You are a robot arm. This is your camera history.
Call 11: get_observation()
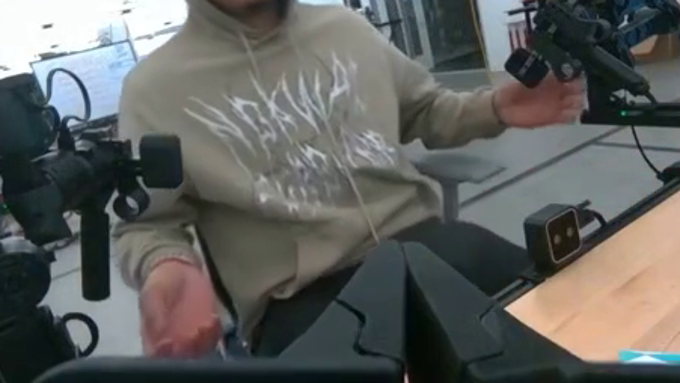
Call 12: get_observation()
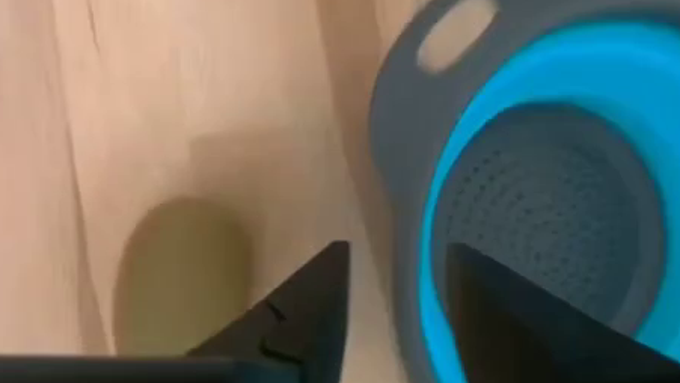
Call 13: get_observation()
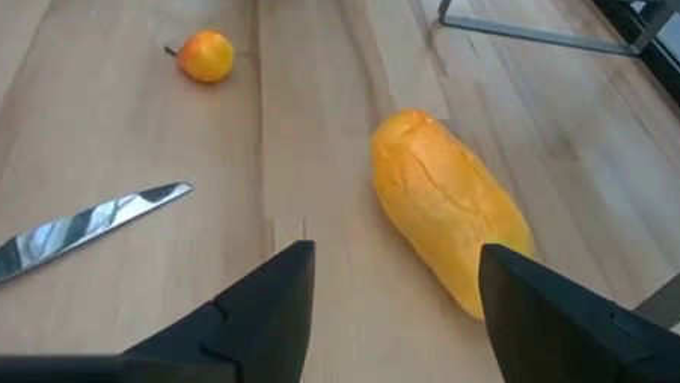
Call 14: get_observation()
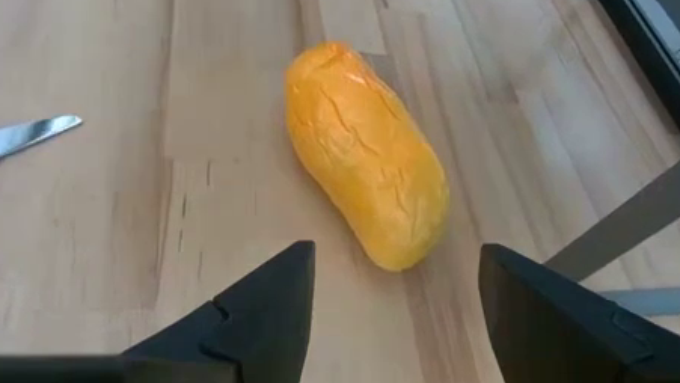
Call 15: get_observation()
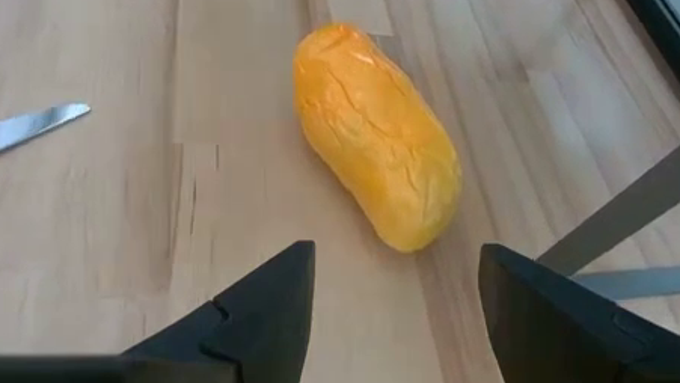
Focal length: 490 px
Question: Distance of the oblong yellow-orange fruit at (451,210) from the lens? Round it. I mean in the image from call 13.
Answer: 23 centimetres

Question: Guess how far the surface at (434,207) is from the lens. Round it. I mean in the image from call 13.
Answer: 23 centimetres

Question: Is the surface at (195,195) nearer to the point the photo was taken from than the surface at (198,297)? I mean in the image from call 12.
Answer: No

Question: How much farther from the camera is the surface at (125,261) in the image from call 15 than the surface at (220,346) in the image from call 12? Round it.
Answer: 14 centimetres

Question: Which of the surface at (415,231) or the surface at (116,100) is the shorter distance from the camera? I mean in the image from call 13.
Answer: The surface at (415,231)

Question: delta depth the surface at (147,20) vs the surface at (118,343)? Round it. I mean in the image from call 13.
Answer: 14 centimetres

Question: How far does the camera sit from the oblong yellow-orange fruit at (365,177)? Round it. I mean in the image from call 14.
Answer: 21 centimetres

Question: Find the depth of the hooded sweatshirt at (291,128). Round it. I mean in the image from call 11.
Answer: 61 centimetres

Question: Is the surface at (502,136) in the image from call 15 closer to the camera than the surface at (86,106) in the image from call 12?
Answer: No

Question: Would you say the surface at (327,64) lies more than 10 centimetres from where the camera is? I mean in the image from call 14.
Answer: Yes

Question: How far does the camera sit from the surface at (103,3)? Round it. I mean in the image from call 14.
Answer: 28 centimetres

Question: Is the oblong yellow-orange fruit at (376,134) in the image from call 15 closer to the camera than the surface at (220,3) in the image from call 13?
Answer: Yes

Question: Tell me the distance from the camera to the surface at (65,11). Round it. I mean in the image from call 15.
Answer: 26 centimetres

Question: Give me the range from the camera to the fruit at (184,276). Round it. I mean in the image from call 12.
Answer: 18 centimetres

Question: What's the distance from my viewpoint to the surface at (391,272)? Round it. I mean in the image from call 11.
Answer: 9 centimetres

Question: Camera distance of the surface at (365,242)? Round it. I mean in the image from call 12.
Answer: 23 centimetres

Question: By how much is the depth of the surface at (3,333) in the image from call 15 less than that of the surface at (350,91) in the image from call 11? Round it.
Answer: 46 centimetres

